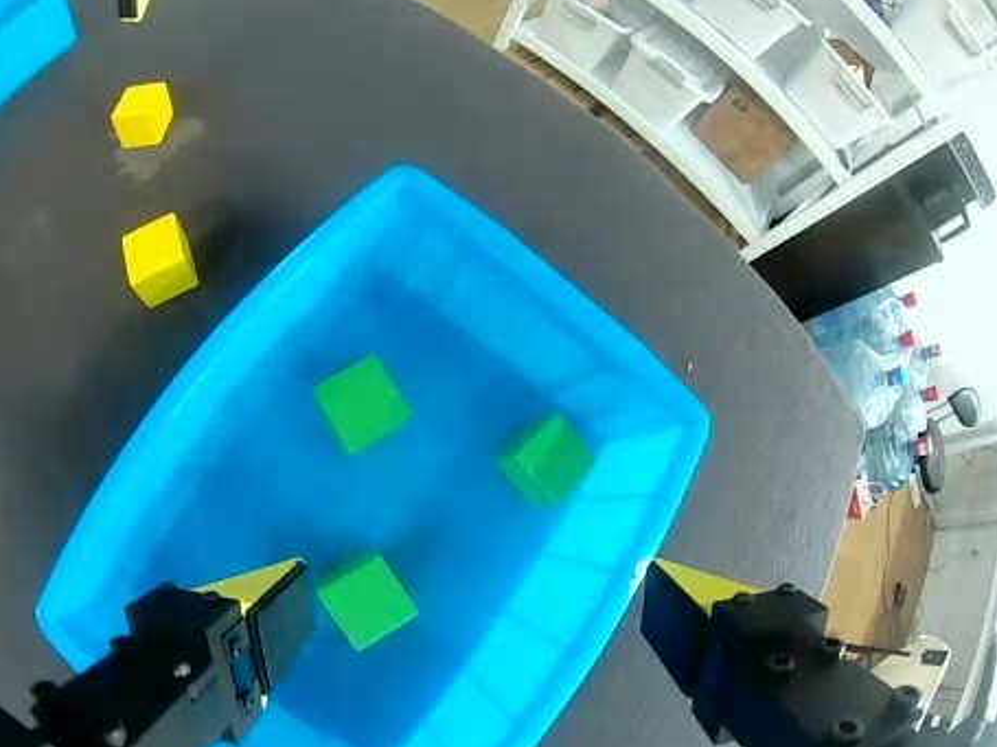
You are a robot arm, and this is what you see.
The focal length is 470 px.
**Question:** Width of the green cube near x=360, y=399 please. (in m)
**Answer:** About 0.029 metres across.

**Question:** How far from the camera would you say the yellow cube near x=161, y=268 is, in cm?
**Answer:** I'd estimate 16.2 centimetres.

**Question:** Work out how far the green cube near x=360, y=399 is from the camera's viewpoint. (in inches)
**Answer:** Maybe 6.8 inches.

